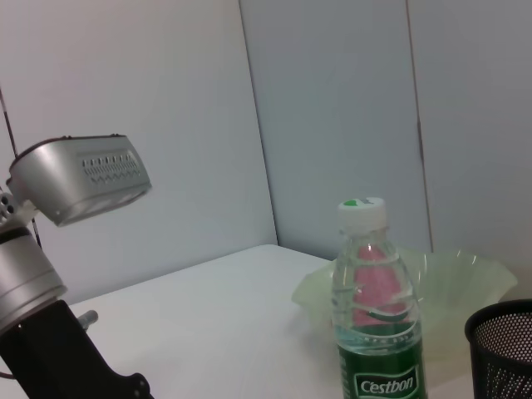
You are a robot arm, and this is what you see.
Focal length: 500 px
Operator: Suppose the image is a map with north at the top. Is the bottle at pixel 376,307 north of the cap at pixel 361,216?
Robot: no
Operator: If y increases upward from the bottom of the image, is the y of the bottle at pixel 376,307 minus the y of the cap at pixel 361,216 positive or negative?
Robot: negative
